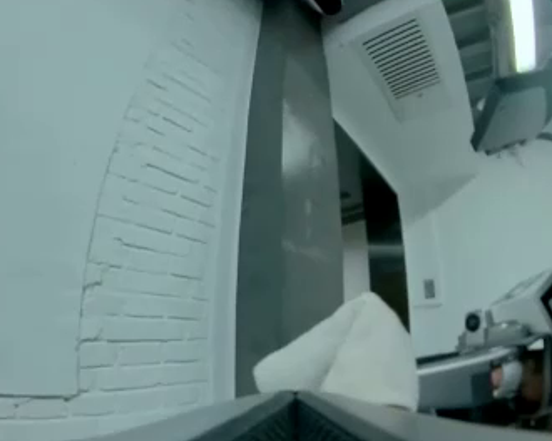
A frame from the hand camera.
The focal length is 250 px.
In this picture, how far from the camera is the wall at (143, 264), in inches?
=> Somewhere near 24.9 inches.
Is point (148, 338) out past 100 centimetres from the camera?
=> no
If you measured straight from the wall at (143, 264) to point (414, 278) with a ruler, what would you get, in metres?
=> About 2.955 metres apart.
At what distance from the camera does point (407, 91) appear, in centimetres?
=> About 168.5 centimetres.
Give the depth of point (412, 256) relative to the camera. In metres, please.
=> About 2.816 metres from the camera.
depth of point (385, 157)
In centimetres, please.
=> The depth is 244.6 centimetres.
